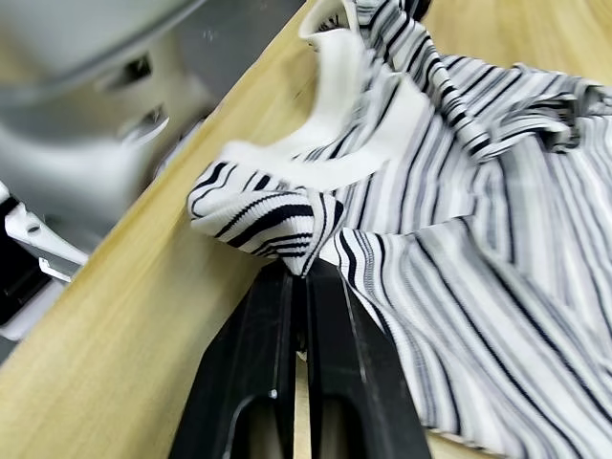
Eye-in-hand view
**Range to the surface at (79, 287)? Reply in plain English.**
Maybe 10.8cm.

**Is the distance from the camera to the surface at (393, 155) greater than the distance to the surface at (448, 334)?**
Yes.

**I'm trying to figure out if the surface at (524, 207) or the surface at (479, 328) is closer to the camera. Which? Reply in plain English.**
The surface at (479, 328), by the look of it.

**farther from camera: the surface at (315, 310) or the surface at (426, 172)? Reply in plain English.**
That's the surface at (426, 172).

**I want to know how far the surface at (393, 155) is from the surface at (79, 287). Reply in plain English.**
Just about 15.5cm.

